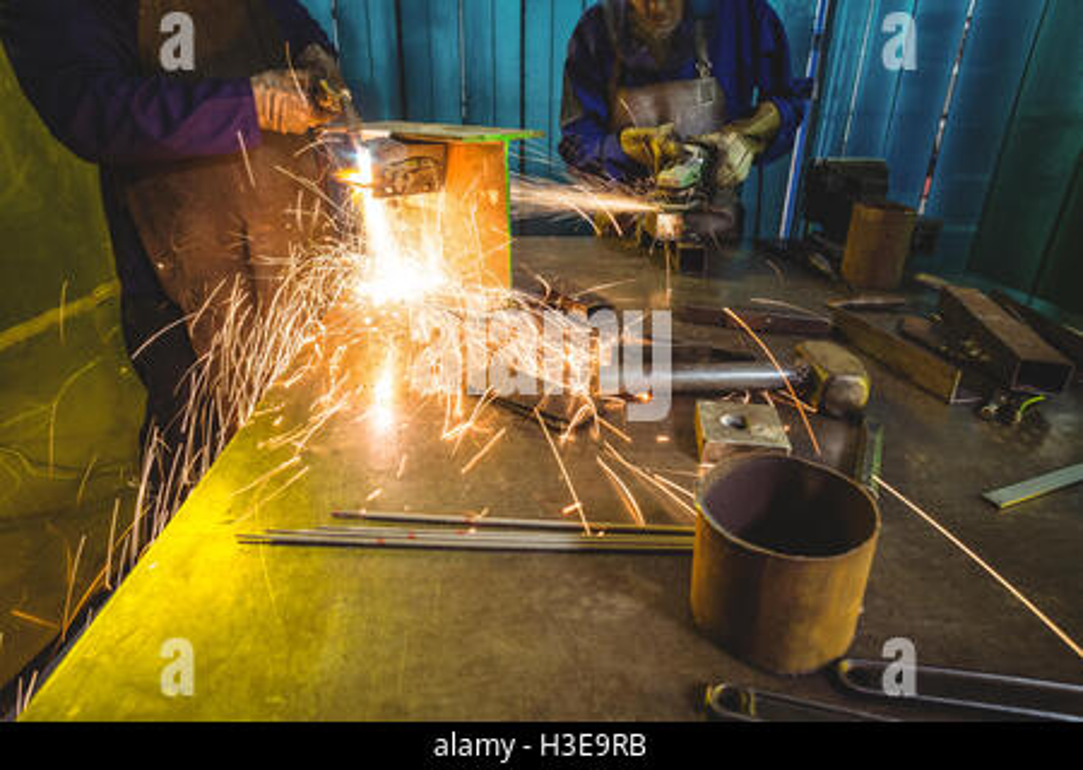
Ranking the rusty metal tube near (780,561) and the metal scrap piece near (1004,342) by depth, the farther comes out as the metal scrap piece.
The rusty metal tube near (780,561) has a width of 4.9 inches.
